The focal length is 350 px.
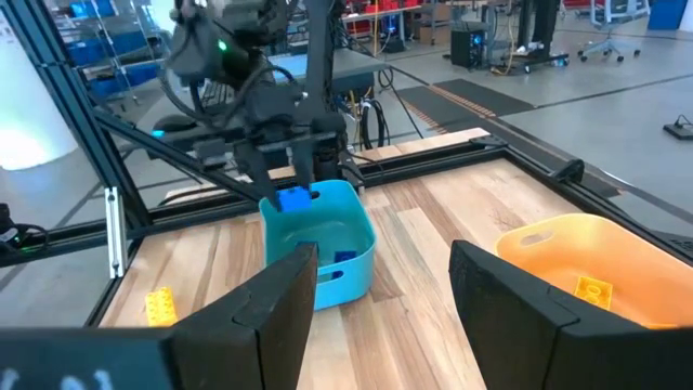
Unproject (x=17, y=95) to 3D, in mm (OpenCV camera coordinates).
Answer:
(-3043, -927, 3173)

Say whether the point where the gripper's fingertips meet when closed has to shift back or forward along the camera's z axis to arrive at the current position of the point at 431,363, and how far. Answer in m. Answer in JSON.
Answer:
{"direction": "forward", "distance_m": 0.256}

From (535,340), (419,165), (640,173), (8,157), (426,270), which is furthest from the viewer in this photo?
(8,157)

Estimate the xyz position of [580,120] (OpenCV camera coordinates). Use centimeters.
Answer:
(197.3, -66.0, 299.2)

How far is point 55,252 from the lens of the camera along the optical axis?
25.04 inches

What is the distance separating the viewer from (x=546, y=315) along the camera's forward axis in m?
0.062

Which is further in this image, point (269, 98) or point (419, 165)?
point (419, 165)

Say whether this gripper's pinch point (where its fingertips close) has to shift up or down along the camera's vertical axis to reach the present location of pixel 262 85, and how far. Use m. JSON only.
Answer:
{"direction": "up", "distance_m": 0.147}

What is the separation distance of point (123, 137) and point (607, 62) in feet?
18.219

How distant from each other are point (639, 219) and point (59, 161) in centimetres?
475.8

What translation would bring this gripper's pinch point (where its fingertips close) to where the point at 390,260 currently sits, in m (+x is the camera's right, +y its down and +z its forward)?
(0.046, 0.073, 0.402)

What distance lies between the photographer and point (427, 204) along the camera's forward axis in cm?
62.7

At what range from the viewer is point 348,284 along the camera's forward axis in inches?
16.44

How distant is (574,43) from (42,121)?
6542mm

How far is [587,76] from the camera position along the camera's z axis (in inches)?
158.36

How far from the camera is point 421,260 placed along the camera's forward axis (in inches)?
19.81

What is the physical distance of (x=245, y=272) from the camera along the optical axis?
528 mm

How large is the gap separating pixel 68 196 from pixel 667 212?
4008 millimetres

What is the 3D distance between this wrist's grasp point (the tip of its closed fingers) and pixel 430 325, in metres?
0.334

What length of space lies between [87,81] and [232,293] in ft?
2.057

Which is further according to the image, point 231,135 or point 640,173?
point 640,173

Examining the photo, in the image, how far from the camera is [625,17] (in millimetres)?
4276

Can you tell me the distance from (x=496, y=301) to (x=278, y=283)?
48mm

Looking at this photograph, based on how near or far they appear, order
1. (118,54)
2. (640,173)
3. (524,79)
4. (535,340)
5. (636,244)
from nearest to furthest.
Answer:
1. (535,340)
2. (636,244)
3. (640,173)
4. (524,79)
5. (118,54)

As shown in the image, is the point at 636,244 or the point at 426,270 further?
the point at 426,270

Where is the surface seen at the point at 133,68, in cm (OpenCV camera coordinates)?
(-300.3, -177.5, 479.2)

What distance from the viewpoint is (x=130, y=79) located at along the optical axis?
4.836 metres
